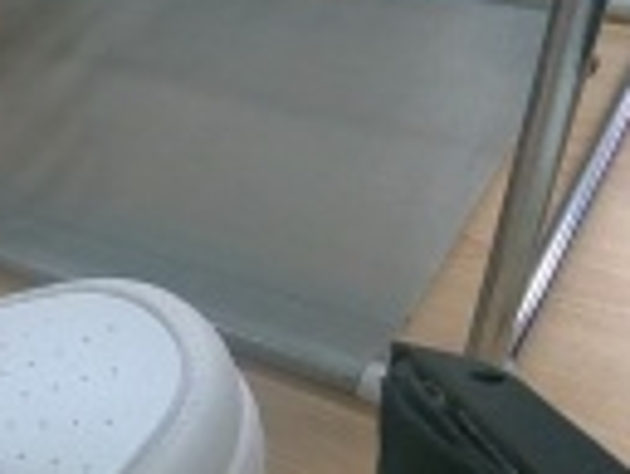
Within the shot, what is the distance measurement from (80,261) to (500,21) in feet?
0.74

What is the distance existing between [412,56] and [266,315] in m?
0.17

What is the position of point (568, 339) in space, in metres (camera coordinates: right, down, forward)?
(0.071, 0.031, 0.333)

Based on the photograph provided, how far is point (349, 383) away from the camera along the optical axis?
11.99 inches

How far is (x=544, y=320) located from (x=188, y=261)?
4.26 inches

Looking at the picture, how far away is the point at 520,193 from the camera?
0.823ft

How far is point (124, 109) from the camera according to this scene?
1.376 ft

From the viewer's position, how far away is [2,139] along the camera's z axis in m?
0.40

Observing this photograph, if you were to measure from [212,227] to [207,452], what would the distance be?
143 mm

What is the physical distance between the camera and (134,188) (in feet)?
1.24

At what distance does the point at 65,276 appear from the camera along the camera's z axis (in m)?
0.33

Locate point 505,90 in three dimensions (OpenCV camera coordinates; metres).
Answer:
(0.068, -0.054, 0.439)

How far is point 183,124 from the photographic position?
412 millimetres

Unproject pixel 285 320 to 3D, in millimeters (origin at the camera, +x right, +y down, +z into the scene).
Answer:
(-10, 25, 326)

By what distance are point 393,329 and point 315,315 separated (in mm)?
23

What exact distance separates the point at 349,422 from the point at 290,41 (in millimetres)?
213

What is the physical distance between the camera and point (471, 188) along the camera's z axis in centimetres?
38.7

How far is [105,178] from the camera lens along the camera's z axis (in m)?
0.38
